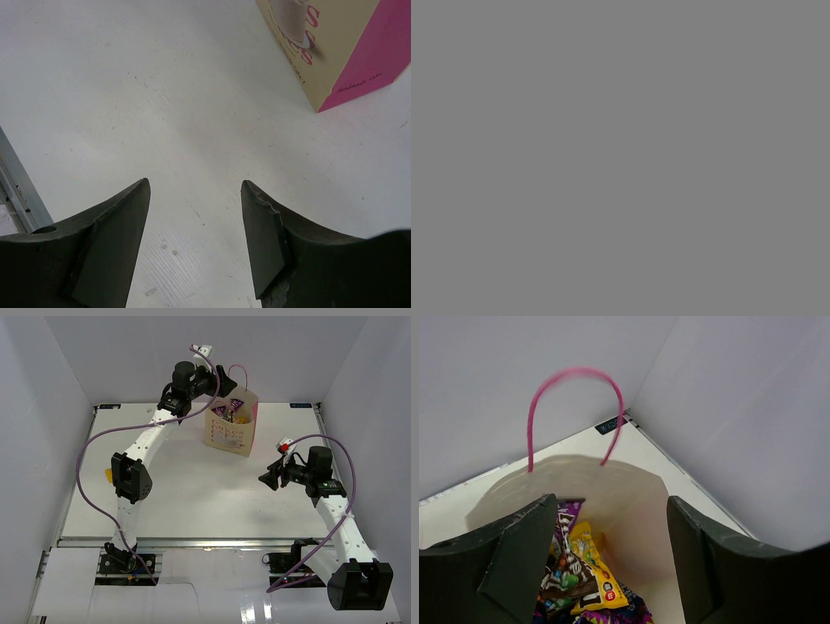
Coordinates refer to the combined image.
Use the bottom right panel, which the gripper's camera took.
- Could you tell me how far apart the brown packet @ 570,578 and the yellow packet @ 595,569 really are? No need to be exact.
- 0.03 m.
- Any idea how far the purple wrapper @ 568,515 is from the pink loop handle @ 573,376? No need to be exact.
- 0.30 m.
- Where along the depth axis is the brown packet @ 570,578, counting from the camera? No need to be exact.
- 0.28 m.
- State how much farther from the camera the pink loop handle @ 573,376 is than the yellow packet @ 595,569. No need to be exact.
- 0.18 m.
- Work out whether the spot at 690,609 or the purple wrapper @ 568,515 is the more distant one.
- The purple wrapper @ 568,515.
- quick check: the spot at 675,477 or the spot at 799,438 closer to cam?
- The spot at 799,438.
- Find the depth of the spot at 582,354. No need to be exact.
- 0.45 m.
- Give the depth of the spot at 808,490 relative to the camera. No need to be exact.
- 0.56 m.
